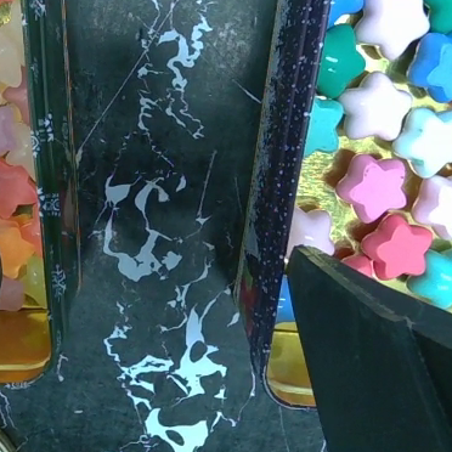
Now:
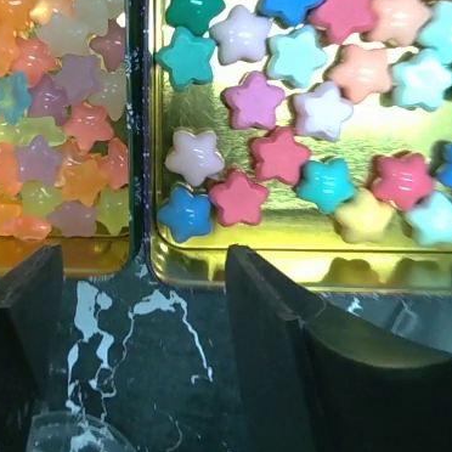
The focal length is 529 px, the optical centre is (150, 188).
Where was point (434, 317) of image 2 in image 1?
out of view
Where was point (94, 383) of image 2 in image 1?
out of view
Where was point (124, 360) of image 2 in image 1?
out of view
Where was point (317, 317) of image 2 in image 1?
on the gripper
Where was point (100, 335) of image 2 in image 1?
out of view
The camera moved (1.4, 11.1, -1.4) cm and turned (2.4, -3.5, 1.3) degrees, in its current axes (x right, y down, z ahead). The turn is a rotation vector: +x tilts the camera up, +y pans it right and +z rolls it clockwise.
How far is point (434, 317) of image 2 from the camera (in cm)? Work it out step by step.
In image 1: out of view, so can't triangulate
Depth ≈ 23.9 cm
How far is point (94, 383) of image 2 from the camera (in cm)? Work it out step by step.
In image 1: out of view, so can't triangulate
Depth ≈ 25.8 cm
